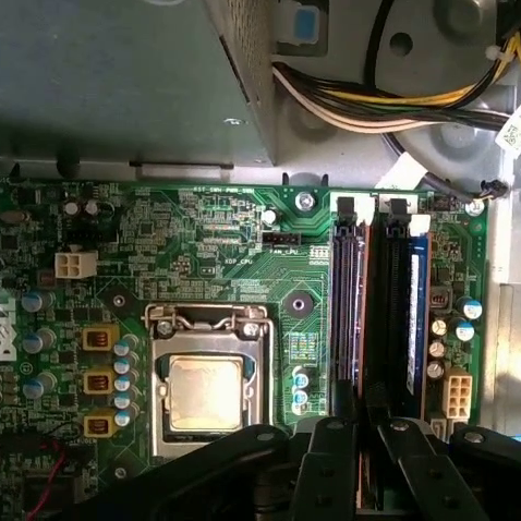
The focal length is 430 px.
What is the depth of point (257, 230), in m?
0.180
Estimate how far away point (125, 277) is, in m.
0.178
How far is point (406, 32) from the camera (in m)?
0.187
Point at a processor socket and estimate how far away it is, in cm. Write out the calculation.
Location: (206, 374)
Opposite edges: (151, 381), (272, 375)
Size in pixels = √((272 - 151)² + (381 - 375)²) = 121 px
True size ≈ 5.0 cm
Distance from the camera = focal length × true size / size in pixels = 430 × 5.0 / 121 = 17.8 cm
